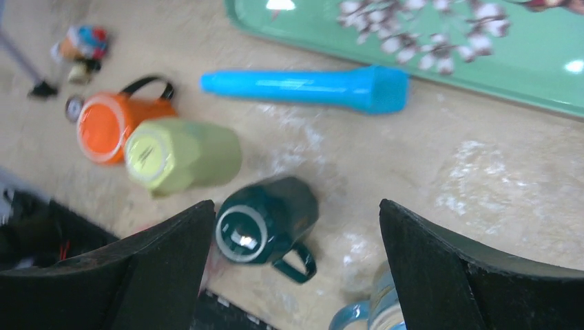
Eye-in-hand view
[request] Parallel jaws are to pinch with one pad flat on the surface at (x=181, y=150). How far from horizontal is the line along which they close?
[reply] about 19 deg
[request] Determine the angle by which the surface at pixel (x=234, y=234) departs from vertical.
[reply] about 88 deg
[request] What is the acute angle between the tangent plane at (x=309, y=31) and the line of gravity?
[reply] about 90 deg
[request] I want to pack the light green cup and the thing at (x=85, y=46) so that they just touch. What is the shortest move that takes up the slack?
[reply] about 20.3 centimetres
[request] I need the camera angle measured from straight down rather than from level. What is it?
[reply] about 19 deg
